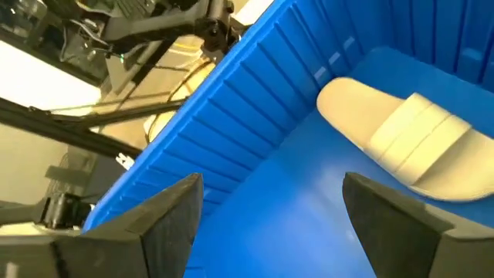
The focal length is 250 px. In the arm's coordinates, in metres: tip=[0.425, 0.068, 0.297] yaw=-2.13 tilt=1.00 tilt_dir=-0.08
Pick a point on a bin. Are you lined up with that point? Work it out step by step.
Bin: pixel (248, 135)
Spot straight below the gripper: (391, 239)
Error right in the image ≈ -0.162 m
Error up in the image ≈ 0.161 m
Image right, in the arm's axes = (cos(yaw), sin(yaw)) = (cos(-2.13), sin(-2.13)) = (-0.531, -0.848)
Image up, in the arm's axes = (-sin(yaw), cos(yaw)) = (0.848, -0.531)
Move = error right × image right + error up × image up = -0.162 × (-0.531, -0.848) + 0.161 × (0.848, -0.531) = (0.223, 0.052) m
Goal = tip + move = (0.425, 0.068) + (0.223, 0.052) = (0.648, 0.120) m
Distance to move = √(0.223² + 0.052²) = 0.229 m
Lined up (within 0.02 m)? 0.229 ≥ 0.02, so no
